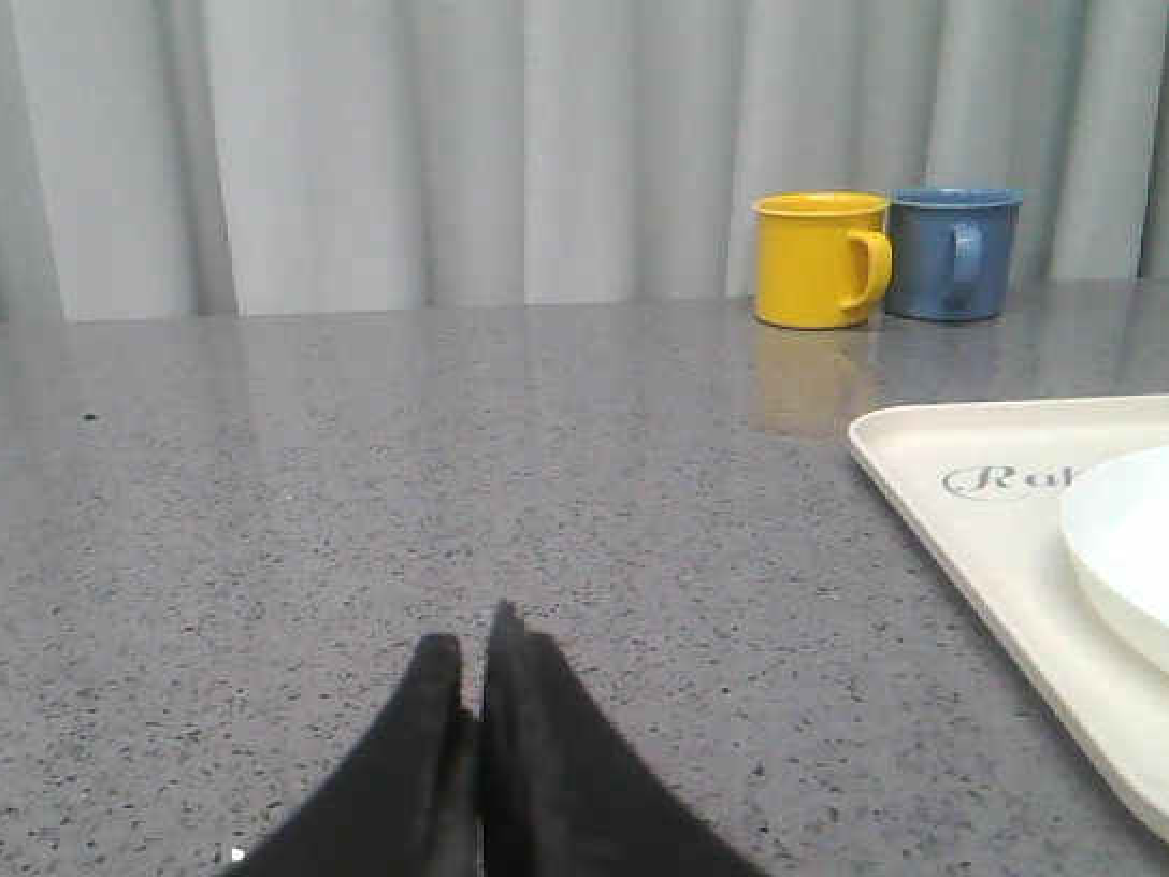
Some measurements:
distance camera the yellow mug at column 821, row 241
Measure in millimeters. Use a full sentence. The yellow mug at column 821, row 241 is at a depth of 590 mm.
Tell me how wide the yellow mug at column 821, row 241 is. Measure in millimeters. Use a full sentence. The yellow mug at column 821, row 241 is approximately 74 mm in width.
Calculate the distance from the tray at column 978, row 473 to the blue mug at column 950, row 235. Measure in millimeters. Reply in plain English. Straight-line distance, the tray at column 978, row 473 to the blue mug at column 950, row 235: 242 mm.
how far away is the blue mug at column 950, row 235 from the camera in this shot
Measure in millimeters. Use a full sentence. Along the camera's viewing axis, the blue mug at column 950, row 235 is 588 mm out.
